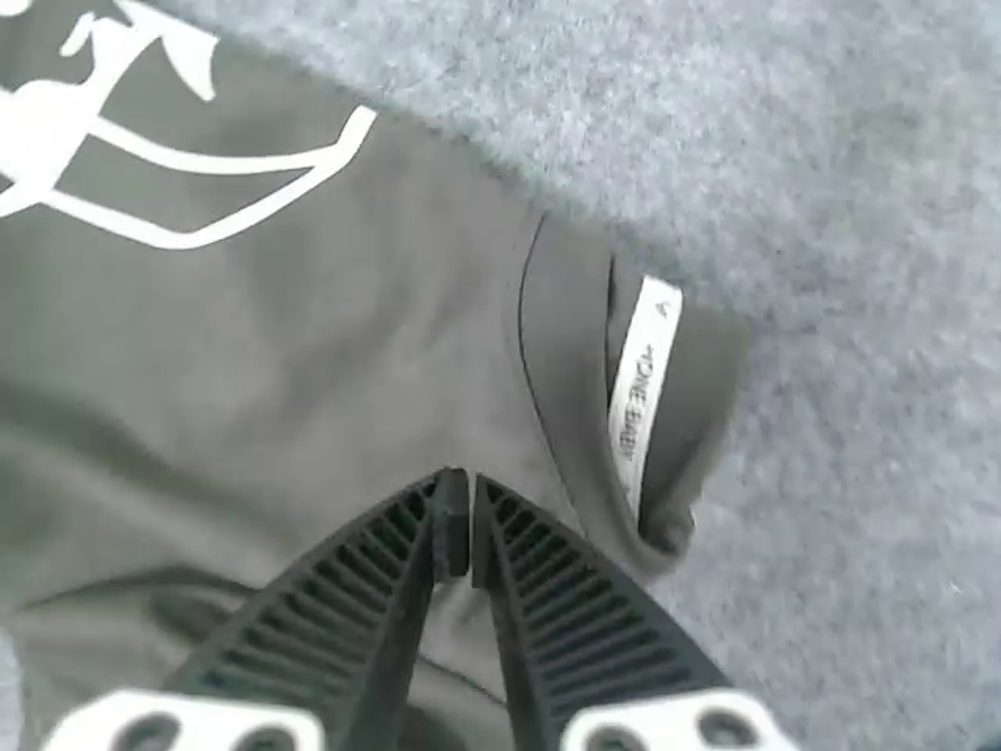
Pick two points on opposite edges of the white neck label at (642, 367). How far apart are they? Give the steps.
Actual size ≈ 5.4 cm
Edges: (620, 484), (660, 280)
Apparent size = √((660 − 620)² + (484 − 280)²) = 208 px
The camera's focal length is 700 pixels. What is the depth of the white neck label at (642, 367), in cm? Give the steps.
Depth = focal length × actual size / apparent size = 700 × 5.4 / 208 = 18.2 cm
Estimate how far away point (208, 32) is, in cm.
17.6
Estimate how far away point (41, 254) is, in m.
0.170
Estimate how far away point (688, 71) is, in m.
0.187
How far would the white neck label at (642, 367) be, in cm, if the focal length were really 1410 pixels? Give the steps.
Depth = focal length × actual size / apparent size = 1410 × 5.4 / 208 = 36.6 cm
